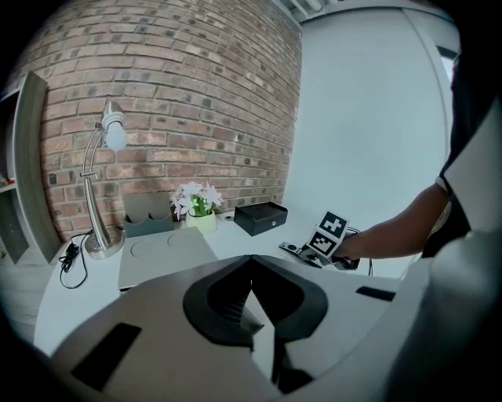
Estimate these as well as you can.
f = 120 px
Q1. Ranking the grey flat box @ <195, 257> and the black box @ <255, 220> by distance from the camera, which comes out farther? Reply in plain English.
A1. I think the black box.

